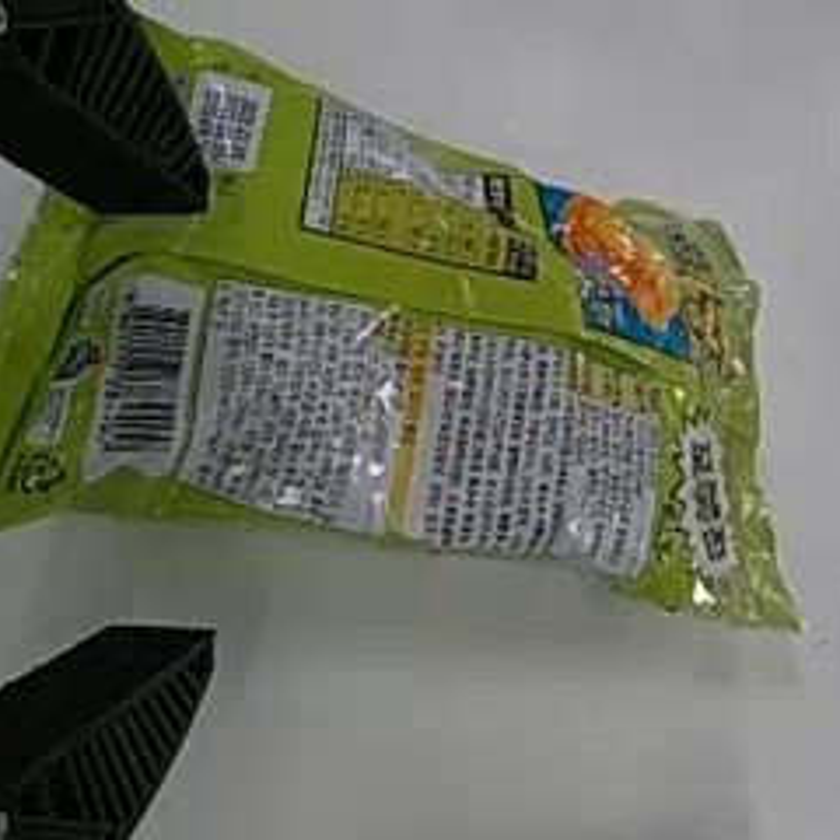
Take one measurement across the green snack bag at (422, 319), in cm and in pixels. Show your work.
Real span ~ 22.8 cm
Edges: (9, 273), (750, 357)
Apparent span = sqrt((750 - 9)**2 + (357 - 273)**2) = 746 px
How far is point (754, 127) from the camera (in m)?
0.405
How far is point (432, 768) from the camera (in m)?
0.199
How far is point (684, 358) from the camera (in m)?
0.239
